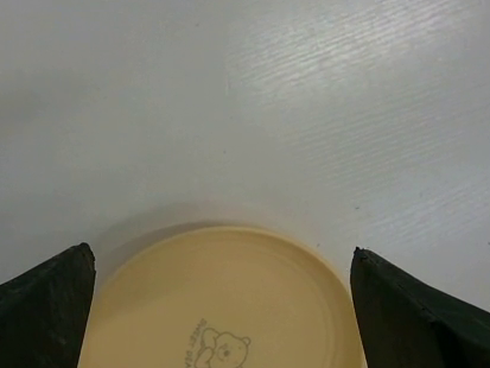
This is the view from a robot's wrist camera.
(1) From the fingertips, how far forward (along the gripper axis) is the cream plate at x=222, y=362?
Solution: 1.7 in along the approach axis.
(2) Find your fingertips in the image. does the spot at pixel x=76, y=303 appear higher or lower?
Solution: The spot at pixel x=76, y=303 is lower in the image.
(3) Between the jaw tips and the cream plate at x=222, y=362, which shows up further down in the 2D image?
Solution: The cream plate at x=222, y=362 is further down in the 2D image.
